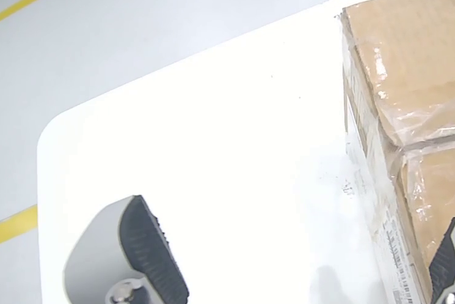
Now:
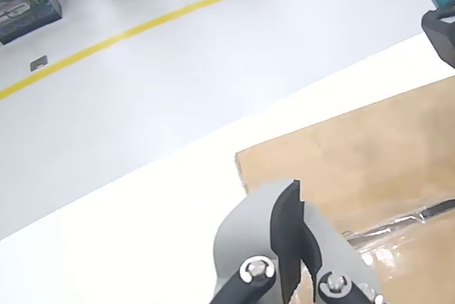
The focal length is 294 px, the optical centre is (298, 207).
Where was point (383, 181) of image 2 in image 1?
out of view
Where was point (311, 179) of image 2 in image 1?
[446, 46]
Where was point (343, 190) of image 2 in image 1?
out of view
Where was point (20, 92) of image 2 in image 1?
out of view
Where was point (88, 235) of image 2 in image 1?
[151, 116]
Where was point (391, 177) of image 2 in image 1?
out of view
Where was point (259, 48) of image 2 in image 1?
out of view
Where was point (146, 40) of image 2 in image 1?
out of view
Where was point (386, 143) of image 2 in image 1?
out of view
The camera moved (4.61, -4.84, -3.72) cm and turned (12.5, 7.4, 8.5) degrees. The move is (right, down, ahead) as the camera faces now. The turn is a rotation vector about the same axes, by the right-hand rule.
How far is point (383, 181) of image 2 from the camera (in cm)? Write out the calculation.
In image 1: out of view, so can't triangulate
Estimated depth: about 24.3 cm
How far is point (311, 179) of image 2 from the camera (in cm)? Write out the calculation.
In image 1: (446, 46)
Lens distortion: too large to triangulate
Estimated depth: about 25.1 cm
